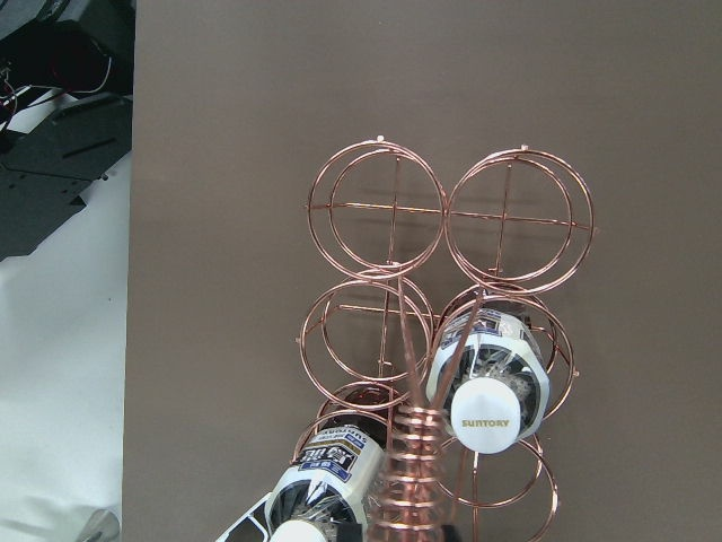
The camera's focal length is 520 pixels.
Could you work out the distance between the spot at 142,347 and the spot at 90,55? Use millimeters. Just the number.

290

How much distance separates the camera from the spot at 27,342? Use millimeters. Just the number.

640

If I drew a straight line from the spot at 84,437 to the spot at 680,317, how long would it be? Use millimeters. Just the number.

653

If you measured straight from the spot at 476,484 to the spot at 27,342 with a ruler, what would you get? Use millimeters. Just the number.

550

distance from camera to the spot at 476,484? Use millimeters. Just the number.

459

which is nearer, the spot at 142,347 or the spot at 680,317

spot at 680,317

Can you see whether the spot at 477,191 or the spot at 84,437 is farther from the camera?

spot at 84,437

